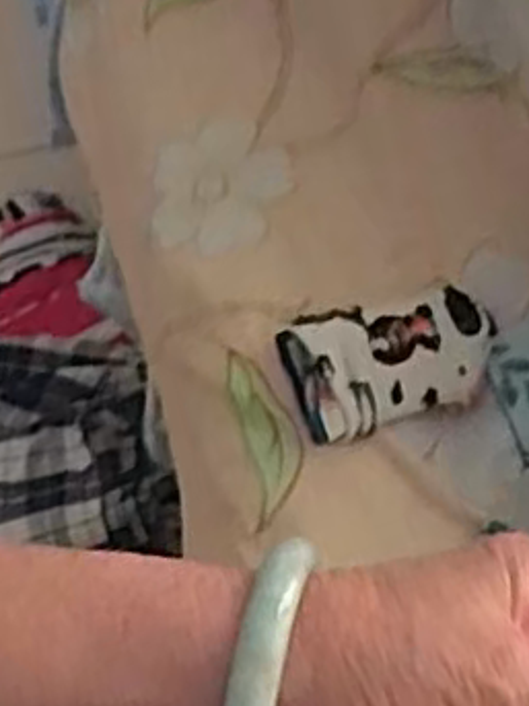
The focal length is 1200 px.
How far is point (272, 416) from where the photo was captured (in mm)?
792

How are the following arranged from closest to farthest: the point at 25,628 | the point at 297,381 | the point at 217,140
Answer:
the point at 25,628, the point at 297,381, the point at 217,140

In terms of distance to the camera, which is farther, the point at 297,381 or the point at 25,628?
the point at 297,381

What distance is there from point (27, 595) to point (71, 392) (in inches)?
35.84

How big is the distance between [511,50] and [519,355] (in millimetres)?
203

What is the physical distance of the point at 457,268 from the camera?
0.848 metres

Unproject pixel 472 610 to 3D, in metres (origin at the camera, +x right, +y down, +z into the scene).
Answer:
(0.056, 0.069, 0.319)

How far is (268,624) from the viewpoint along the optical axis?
31.2cm

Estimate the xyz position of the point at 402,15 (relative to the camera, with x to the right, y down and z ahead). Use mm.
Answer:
(98, -239, 847)

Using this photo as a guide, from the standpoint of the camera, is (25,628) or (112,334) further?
(112,334)

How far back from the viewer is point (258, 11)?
94.8cm

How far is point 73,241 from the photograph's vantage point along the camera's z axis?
1.354 meters

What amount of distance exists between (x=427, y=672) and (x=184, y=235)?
0.619 m

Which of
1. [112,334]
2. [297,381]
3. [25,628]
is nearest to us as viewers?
[25,628]

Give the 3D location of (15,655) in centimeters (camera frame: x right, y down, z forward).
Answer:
(-6.4, 7.9, 32.1)

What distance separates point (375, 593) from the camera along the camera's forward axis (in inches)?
12.48

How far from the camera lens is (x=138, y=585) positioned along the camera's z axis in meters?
0.327

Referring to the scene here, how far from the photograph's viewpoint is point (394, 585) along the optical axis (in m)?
0.320

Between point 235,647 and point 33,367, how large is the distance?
0.962 metres

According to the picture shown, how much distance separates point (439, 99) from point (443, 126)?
0.076ft

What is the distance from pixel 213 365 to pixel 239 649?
53.4 cm

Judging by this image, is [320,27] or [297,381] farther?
[320,27]

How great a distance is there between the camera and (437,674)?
0.307m
